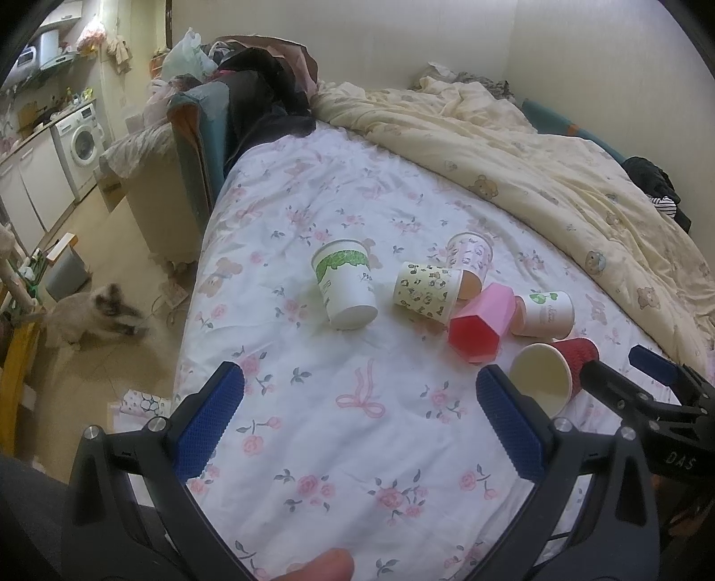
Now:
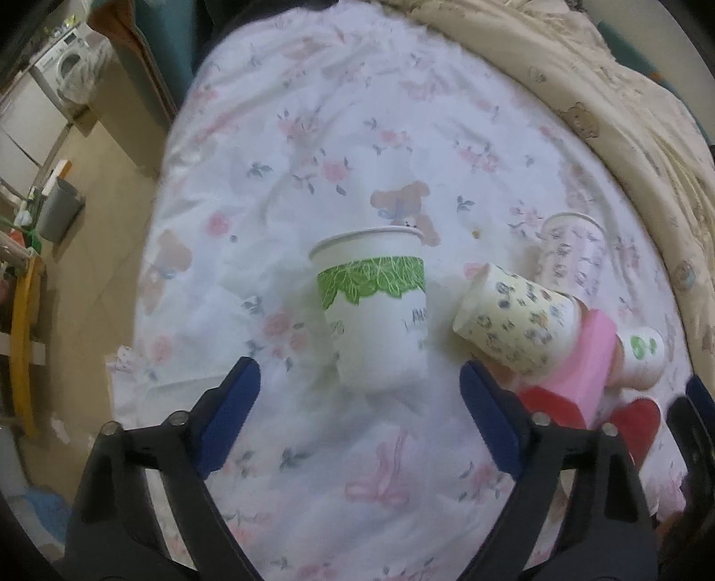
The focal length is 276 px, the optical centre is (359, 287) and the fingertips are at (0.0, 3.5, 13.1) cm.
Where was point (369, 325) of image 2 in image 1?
[342, 278]
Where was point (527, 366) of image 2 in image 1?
[438, 305]
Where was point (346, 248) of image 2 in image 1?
[329, 249]
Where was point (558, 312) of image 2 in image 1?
[447, 272]
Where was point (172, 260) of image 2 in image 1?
[229, 270]
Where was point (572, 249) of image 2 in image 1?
[459, 250]
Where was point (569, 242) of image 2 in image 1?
[457, 247]
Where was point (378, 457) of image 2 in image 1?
[357, 377]
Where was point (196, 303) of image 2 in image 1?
[243, 291]
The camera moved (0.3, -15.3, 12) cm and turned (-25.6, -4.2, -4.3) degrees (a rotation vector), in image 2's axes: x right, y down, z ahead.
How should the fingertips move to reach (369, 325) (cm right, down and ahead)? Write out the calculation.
Match in image 1: (342, 278)
Lens distortion: small
Corrected for the turn = (342, 278) rotated by (25.6, 4.2, 4.3) degrees = (368, 143)
Shift in y = 143 - 325 = -182 px
Pixels from centre = 143 - 287 = -144 px
Depth = (focal length * move down - pixels from centre * move ahead) / shift = (276 * (-15.3) - (-144) * 12) / (-182) = (-4222.8 - (-1728)) / (-182) = -2494.8 / (-182) = 13.7 cm
Right of the camera = (x - centre x) * depth / focal length = (369 - 359) * 13.7 / 276 = 0.5 cm
Down from the camera = (y - centre y) * depth / focal length = (325 - 287) * 13.7 / 276 = 1.9 cm
Offset = (right, down, depth) - fingertips = (0.5, 1.9, 13.7) - (0.0, 3.5, 13.1) = (0.5, -1.6, 0.6) cm
Between the fingers? maybe
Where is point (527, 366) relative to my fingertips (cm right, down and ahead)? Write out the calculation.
Match in image 1: (438, 305)
Lens distortion: too large to triangulate
Depth by eye: about 14.9 cm
Right of the camera: about 10.8 cm
Down from the camera: about 5.1 cm
Offset = (right, down, depth) - fingertips = (10.8, 5.1, 14.9) - (0.0, 3.5, 13.1) = (10.8, 1.6, 1.8) cm
Between the fingers? no
